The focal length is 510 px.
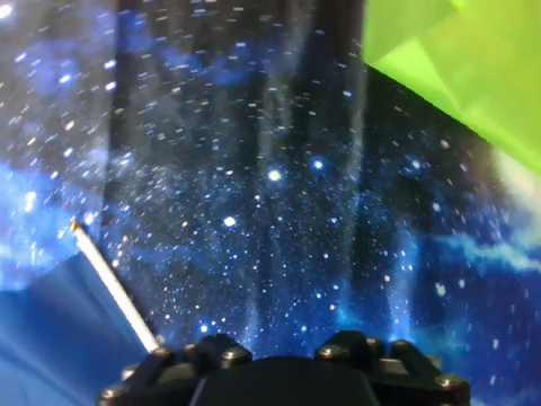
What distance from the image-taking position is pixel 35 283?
43.4 centimetres

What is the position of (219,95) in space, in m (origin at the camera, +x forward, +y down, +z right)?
(0.434, -0.091, -0.043)

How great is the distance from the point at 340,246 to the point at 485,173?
13.4cm

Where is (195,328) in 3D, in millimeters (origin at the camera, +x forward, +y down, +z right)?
(424, 103, -62)

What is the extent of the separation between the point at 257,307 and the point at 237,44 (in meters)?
0.222

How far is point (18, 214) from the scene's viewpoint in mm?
439

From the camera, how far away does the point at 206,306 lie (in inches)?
16.74

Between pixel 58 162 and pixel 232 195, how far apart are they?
15.0 cm

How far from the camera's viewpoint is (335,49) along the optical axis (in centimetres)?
43.0

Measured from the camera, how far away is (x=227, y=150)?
0.431 meters

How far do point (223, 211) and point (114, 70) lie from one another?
0.500ft

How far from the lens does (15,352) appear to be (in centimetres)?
43.2

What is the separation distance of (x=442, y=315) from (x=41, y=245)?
1.106ft

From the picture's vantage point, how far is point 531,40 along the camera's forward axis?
0.415m

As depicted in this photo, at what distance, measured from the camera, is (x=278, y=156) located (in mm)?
428

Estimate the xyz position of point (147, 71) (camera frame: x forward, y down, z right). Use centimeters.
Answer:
(43.8, -11.2, -10.5)

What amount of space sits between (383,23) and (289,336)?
0.900 ft

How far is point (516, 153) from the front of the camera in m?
0.395
